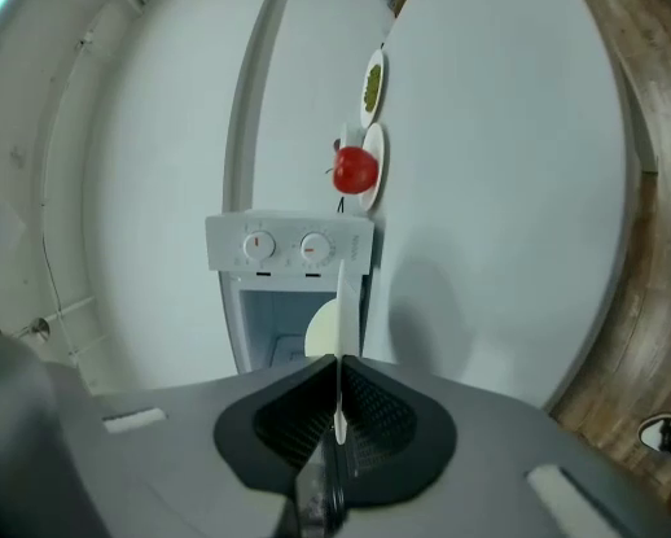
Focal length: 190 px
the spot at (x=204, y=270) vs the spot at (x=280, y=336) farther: The spot at (x=204, y=270)
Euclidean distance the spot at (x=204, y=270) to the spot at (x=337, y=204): 1.041 meters
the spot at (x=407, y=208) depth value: 0.207 meters
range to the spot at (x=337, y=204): 1.317 meters
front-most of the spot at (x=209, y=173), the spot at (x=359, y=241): The spot at (x=359, y=241)
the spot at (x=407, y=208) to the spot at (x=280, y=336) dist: 0.591 meters
